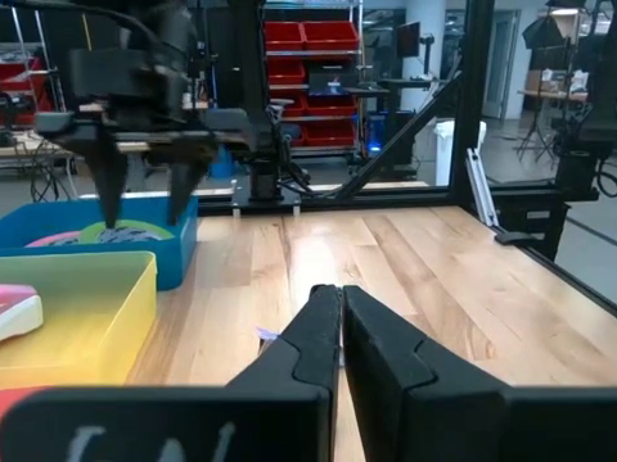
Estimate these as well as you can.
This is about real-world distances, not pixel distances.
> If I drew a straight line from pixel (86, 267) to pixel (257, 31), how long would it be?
roughly 415 millimetres
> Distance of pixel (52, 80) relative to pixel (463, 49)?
roughly 4006 millimetres
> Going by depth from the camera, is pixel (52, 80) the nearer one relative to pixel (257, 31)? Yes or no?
no
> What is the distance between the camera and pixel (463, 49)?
roughly 690 millimetres
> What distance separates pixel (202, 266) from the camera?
roughly 550 millimetres
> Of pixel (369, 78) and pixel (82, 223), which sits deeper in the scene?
pixel (369, 78)
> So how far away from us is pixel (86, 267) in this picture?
roughly 431 millimetres
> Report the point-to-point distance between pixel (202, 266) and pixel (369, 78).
roughly 3450 millimetres
